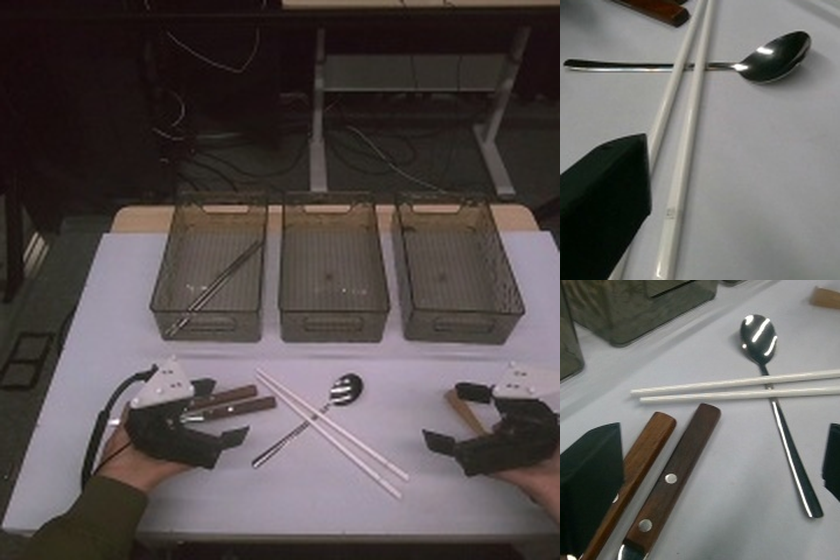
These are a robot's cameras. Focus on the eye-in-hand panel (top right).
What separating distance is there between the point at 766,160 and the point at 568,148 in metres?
0.121

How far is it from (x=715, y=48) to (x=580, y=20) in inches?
5.63

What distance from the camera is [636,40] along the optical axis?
0.284 metres

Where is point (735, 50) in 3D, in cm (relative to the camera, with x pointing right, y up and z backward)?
(2.4, 6.1, -24.2)

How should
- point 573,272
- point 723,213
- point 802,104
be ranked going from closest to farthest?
point 573,272 → point 723,213 → point 802,104

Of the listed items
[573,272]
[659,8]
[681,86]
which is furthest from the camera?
[659,8]

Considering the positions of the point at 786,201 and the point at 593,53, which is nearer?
the point at 786,201

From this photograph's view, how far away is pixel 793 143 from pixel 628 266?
0.096m

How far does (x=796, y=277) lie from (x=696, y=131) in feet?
0.322

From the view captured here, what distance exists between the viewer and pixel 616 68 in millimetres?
267

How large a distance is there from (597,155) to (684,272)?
0.094 metres

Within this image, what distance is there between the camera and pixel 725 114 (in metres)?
0.208

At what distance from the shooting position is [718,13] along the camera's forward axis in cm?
27.5

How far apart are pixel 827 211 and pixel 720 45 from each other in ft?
0.474

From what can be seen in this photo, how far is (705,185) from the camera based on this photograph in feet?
0.600

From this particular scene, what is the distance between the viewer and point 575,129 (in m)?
0.240

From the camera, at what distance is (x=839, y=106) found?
185 millimetres

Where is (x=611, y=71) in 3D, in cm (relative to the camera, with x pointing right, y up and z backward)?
(-6.1, 4.9, -26.8)

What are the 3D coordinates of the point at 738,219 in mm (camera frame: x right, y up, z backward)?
(18, -37, -166)

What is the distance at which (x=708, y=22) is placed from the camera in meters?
0.264

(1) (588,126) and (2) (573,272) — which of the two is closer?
(2) (573,272)

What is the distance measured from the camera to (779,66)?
20.1 cm

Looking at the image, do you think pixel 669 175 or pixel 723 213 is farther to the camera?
pixel 669 175
